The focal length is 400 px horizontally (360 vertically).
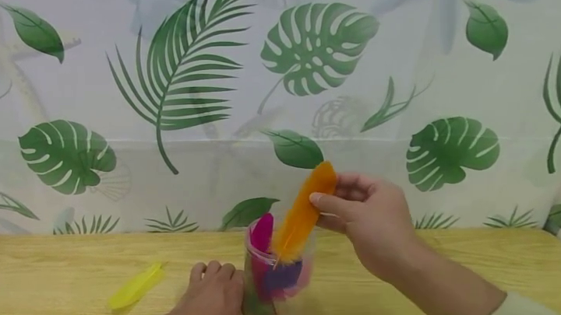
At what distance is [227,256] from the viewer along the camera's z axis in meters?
0.630

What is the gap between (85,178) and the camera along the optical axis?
61.0 centimetres

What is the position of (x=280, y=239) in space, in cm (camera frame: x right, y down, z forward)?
(-0.1, 9.4, 42.2)

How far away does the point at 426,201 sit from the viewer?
720mm

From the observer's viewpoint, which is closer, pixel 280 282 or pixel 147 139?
pixel 280 282

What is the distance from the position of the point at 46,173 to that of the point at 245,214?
0.331m

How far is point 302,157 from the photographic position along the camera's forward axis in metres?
0.625

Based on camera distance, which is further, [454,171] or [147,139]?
[454,171]

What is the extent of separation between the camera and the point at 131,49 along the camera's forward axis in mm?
508

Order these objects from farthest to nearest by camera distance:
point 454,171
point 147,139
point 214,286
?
point 454,171, point 147,139, point 214,286

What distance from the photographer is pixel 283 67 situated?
21.61 inches

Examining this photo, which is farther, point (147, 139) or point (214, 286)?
point (147, 139)

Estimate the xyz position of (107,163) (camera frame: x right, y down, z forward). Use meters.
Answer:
(-0.270, 0.011, 0.598)

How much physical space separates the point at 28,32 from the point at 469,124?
63.7 cm

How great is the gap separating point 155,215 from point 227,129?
21.8 centimetres

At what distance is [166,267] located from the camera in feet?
1.967

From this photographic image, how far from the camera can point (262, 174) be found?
635 millimetres

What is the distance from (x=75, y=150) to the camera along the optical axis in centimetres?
58.2

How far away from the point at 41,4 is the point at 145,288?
17.53 inches

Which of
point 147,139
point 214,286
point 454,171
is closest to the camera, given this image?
point 214,286

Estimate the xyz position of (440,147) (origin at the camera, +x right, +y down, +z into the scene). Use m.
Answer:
(0.242, -0.017, 0.664)

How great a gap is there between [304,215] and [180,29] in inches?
11.91

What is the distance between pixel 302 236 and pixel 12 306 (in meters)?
0.429
